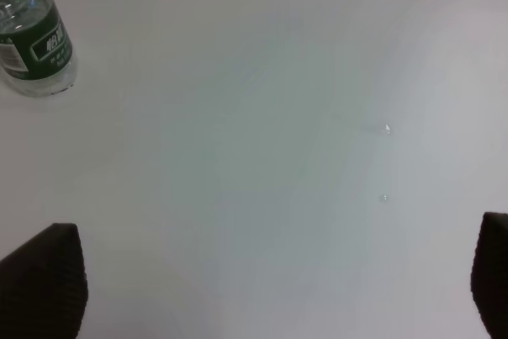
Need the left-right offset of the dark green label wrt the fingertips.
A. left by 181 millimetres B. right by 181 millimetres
A

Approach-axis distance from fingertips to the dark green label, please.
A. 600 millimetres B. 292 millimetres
B

